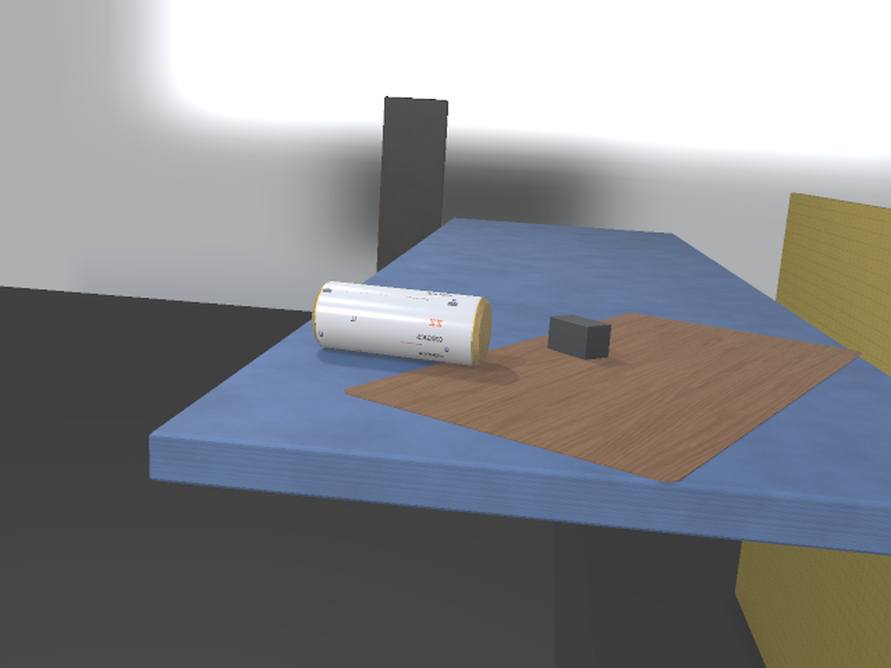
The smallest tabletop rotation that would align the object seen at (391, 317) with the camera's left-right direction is 15 degrees.
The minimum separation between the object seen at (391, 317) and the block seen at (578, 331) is 0.074 meters.
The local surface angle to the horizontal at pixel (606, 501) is 90 degrees.
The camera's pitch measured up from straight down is 78 degrees.
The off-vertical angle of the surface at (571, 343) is 0 degrees.
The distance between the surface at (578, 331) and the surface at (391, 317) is 0.161 meters.
